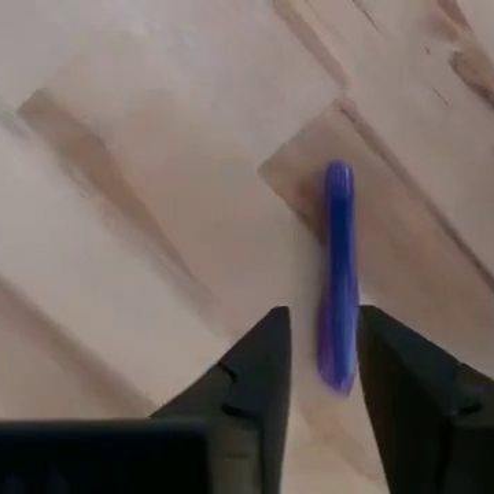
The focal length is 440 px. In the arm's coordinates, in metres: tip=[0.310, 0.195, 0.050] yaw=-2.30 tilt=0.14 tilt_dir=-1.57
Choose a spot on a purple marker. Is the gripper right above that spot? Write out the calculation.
Purple marker: pixel (335, 272)
Spot straight below the gripper: (298, 257)
Offset right in the image: about 0.014 m
Offset up in the image: about -0.005 m
Image right, in the arm's axes = (cos(yaw), sin(yaw)) = (cos(-2.30), sin(-2.30)) = (-0.666, -0.746)
Image up, in the arm's axes = (-sin(yaw), cos(yaw)) = (0.746, -0.666)
Move = offset right * image right + offset up * image up = 0.014 * (-0.666, -0.746) + (-0.005) * (0.746, -0.666) = (-0.013, -0.007) m
New position = tip + move = (0.310, 0.195) + (-0.013, -0.007) = (0.297, 0.188) m
Distance to move = sqrt((-0.013)^2 + (-0.007)^2) = 0.015 m
Lined up (within 0.02 m)? 0.015 < 0.02, so yes
